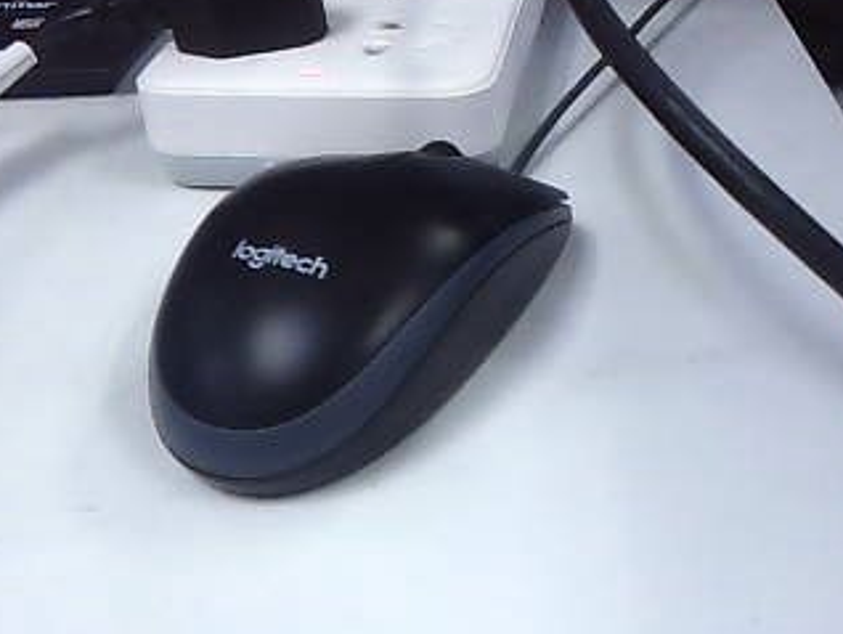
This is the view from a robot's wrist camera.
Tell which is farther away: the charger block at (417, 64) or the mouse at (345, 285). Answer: The charger block is the farther one.
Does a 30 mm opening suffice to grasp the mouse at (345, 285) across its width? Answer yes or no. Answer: No.
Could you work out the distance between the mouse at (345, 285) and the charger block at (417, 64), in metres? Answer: 0.104 m
